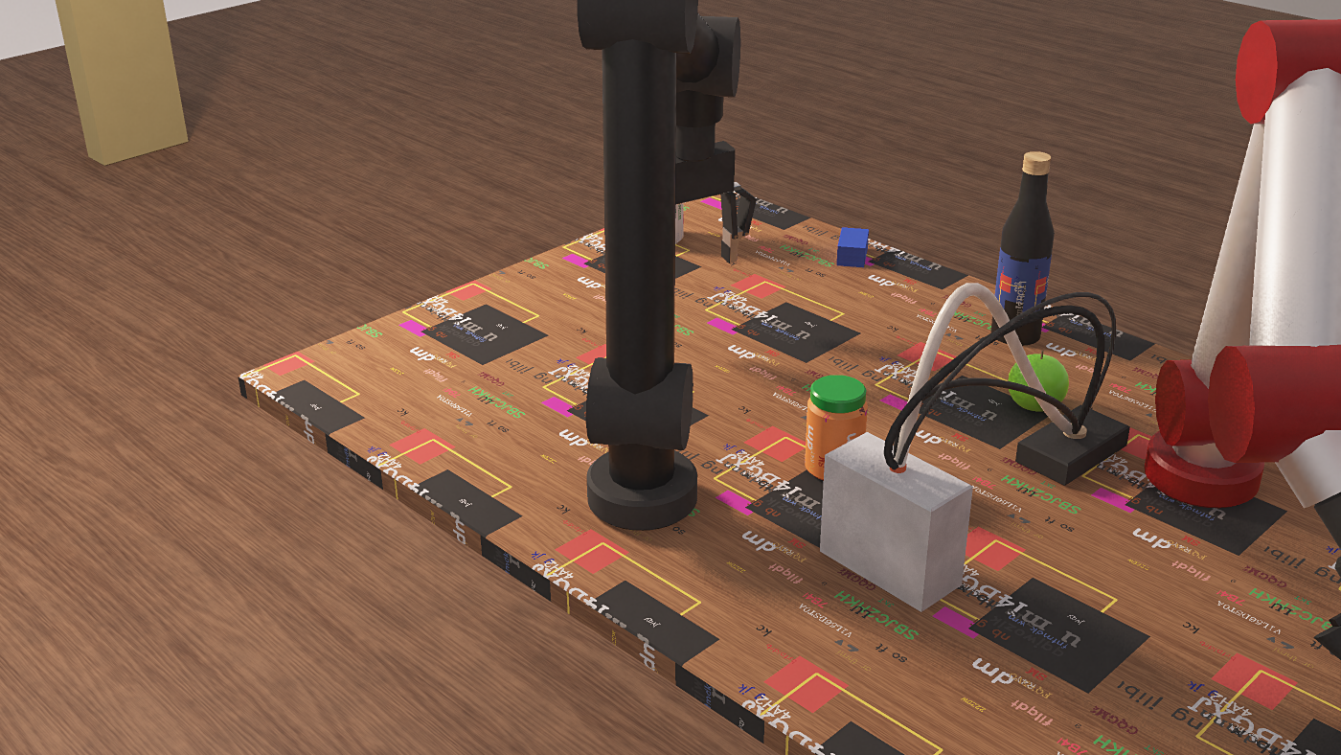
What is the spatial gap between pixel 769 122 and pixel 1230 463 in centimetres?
343.9

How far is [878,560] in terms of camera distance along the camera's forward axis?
53.88 inches

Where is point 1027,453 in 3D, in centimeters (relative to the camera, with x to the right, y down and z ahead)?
(37.3, 8.0, 154.9)

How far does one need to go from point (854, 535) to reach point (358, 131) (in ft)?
12.082

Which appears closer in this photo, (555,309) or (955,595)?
(955,595)

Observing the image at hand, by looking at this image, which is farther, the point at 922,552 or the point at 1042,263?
the point at 1042,263

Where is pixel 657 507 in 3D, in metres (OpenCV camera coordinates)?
(-0.013, 0.127, 1.449)

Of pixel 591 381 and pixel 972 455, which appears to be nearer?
pixel 591 381

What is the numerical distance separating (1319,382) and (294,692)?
184.8 cm

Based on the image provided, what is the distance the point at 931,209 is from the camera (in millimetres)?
4178

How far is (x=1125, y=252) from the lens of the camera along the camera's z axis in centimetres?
392.2

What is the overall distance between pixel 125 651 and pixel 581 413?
129.7 centimetres

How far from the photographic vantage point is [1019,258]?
1735mm

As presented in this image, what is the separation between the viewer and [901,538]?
4.379 feet

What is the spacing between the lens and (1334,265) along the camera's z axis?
1125 mm

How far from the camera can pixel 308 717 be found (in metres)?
2.406

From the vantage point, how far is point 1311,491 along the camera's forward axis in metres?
1.066

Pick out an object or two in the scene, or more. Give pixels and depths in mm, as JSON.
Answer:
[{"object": "jar", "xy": [833, 418], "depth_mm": 1493}, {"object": "bottle", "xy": [1026, 249], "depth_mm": 1727}]
